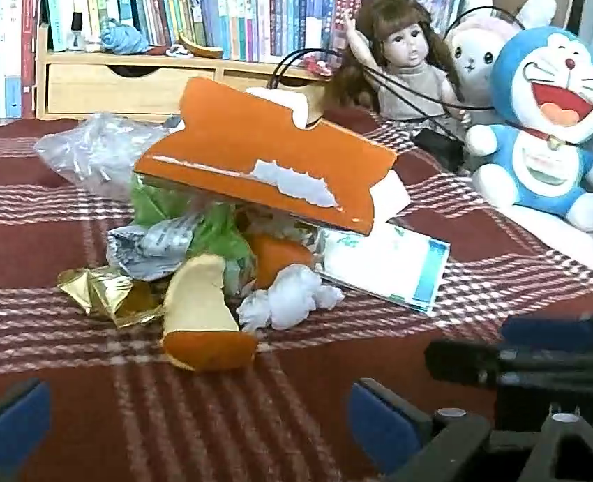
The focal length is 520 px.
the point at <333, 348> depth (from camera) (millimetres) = 285
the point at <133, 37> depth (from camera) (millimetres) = 646
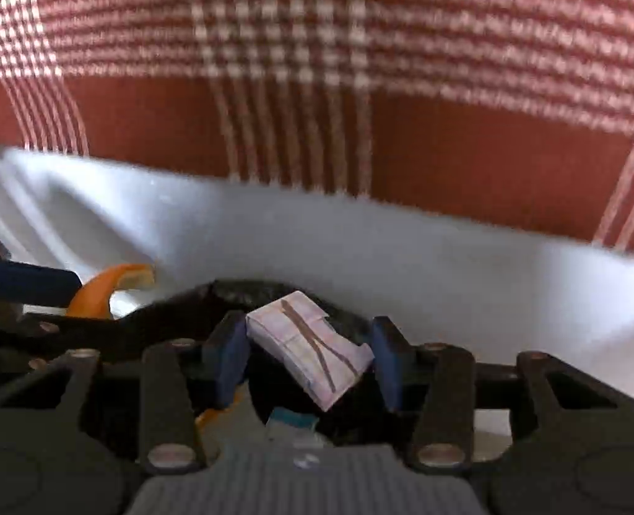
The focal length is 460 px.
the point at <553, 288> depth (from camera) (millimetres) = 331
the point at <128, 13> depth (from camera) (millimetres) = 202
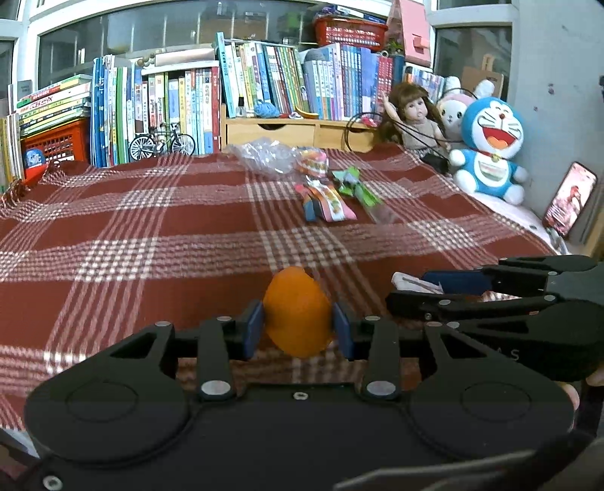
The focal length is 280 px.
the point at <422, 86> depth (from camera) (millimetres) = 681
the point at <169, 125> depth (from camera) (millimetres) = 638
